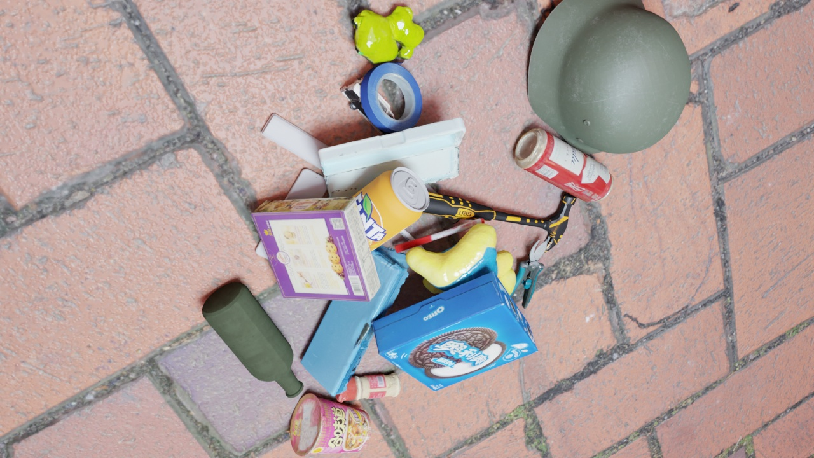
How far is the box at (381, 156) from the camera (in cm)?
81.0
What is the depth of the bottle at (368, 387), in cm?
98.4
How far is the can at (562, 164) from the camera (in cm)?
92.6
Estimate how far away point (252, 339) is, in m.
0.835
